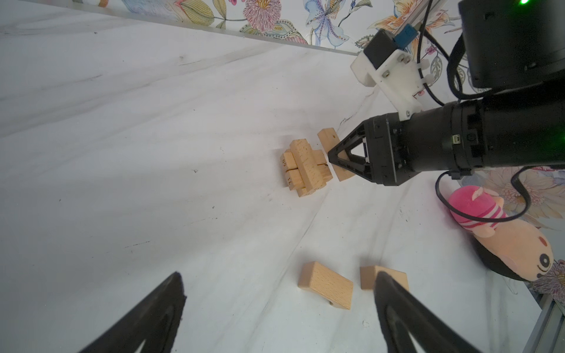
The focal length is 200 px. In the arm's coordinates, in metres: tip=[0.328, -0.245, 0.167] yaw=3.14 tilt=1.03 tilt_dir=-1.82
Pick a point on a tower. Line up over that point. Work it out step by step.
Tower: pixel (307, 166)
Going straight down, the gripper lands at: (224, 290)
Error right in the image ≈ 0.092 m
Error up in the image ≈ 0.144 m
Image right, in the arm's axes = (cos(yaw), sin(yaw)) = (cos(3.14), sin(3.14)) = (-1.000, 0.002)
Image up, in the arm's axes = (-sin(yaw), cos(yaw)) = (-0.002, -1.000)
Move = error right × image right + error up × image up = 0.092 × (-1.000, 0.002) + 0.144 × (-0.002, -1.000) = (-0.092, -0.144) m
Goal = tip + move = (0.328, -0.245) + (-0.092, -0.144) = (0.236, -0.389) m
Distance to move = √((-0.092)² + (-0.144)²) = 0.171 m
Already lined up (within 0.02 m)? 0.171 ≥ 0.02, so no
